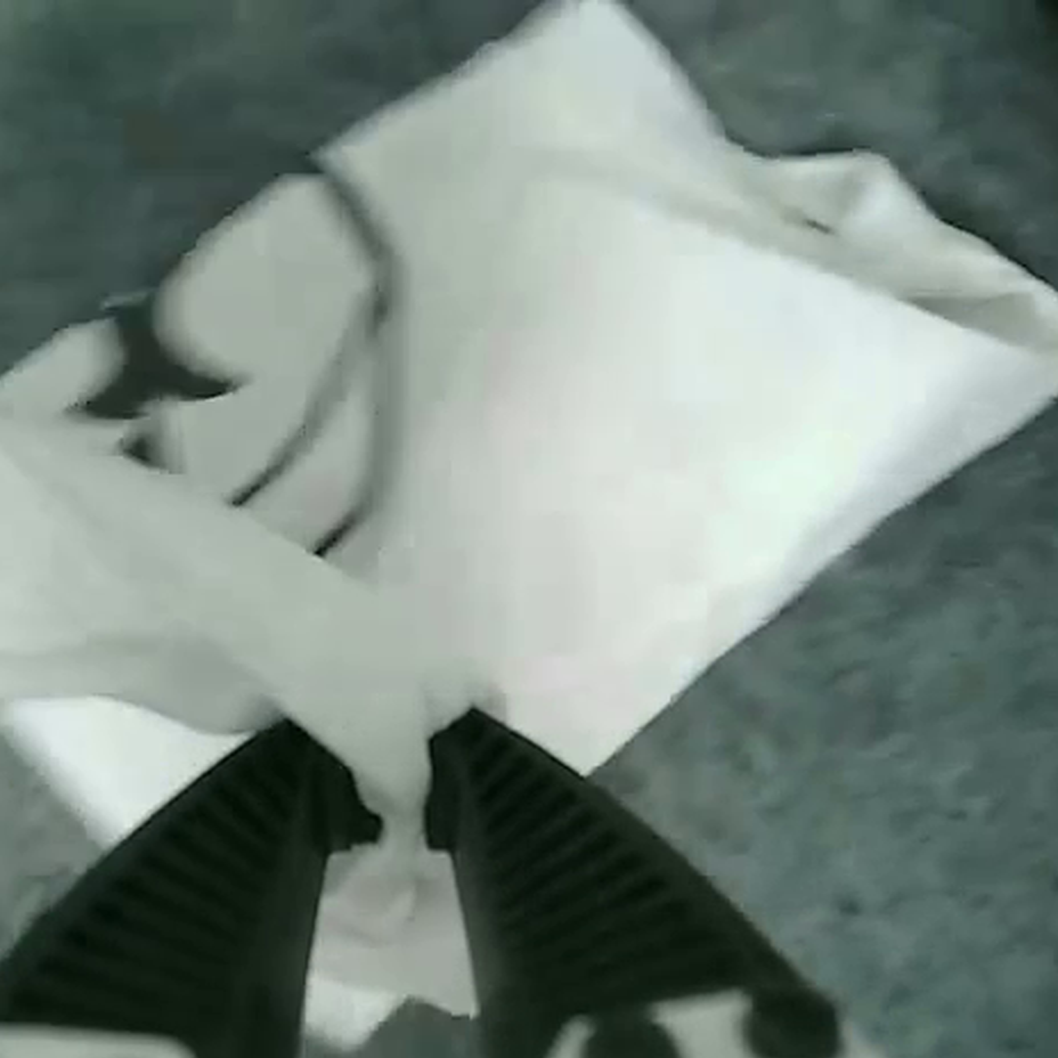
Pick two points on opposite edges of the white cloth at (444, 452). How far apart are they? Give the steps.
True size ≈ 13.2 cm
Edge pixels: (280, 185), (623, 742)
Apparent size = √((623 − 280)² + (742 − 185)²) = 654 px
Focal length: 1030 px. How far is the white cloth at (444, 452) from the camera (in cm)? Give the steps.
Distance = focal length × true size / apparent size = 1030 × 13.2 / 654 = 20.8 cm
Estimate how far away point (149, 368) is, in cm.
20.7
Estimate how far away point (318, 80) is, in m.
0.202
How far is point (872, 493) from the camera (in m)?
0.198
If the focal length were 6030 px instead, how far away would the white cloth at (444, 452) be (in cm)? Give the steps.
Distance = focal length × true size / apparent size = 6030 × 13.2 / 654 = 121.7 cm
